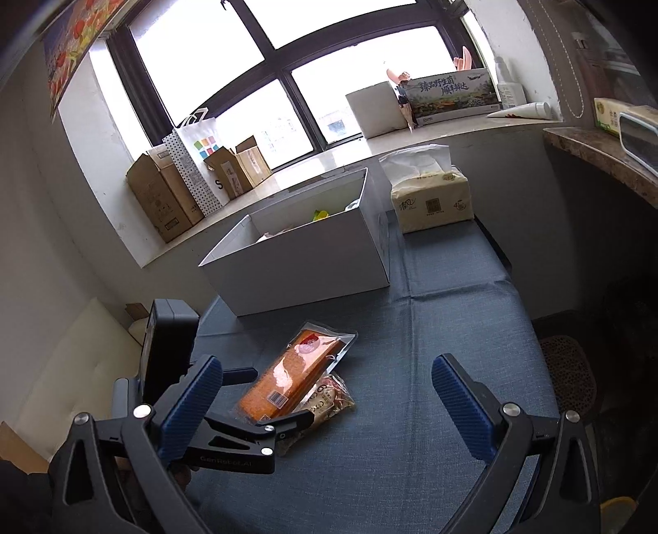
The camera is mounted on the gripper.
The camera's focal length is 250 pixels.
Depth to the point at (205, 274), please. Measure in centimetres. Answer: Looks like 39.6cm.
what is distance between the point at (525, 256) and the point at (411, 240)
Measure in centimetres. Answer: Around 38.8cm, point to point.
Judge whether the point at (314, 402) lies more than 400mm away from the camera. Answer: No.
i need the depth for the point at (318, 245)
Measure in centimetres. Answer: It's 31.7cm away.
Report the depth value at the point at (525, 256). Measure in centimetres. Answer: Roughly 50.0cm from the viewpoint.
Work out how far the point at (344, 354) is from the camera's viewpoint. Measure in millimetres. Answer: It's roughly 278mm from the lens.
